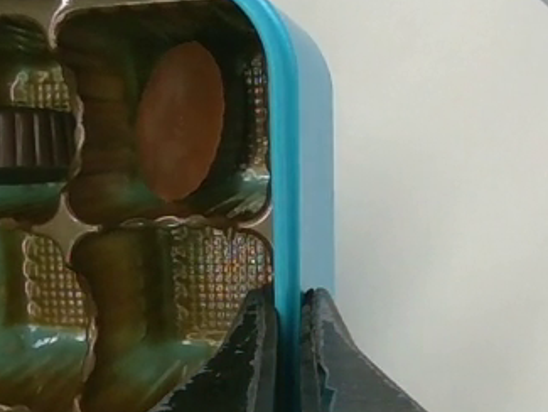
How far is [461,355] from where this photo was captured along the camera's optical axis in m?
0.357

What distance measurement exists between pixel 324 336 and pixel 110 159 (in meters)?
0.087

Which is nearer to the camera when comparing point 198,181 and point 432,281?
point 198,181

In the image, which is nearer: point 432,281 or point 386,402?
point 386,402

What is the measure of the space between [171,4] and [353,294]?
230 mm

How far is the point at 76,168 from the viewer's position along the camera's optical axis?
177mm

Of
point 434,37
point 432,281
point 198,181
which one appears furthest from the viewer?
point 434,37

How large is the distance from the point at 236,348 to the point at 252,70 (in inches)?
3.32

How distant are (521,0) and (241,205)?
32.6cm

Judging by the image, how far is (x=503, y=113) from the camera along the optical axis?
40.5 centimetres

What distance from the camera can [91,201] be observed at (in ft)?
0.578

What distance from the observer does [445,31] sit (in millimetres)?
410

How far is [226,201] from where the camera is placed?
0.568 ft

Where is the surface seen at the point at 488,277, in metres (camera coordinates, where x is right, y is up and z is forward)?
(0.111, -0.037, 0.373)

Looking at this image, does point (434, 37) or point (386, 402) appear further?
point (434, 37)

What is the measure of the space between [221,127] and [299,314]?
5.8 cm

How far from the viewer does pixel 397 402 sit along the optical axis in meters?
0.087

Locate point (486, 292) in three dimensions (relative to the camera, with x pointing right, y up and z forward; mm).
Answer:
(110, -45, 370)

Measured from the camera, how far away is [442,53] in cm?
40.5

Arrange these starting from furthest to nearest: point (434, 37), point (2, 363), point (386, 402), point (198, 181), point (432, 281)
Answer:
point (434, 37), point (432, 281), point (2, 363), point (198, 181), point (386, 402)

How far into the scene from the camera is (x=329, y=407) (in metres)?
0.085

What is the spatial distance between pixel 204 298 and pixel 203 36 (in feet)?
0.210

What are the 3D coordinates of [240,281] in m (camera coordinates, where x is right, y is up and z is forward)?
(-0.008, -0.018, 0.179)
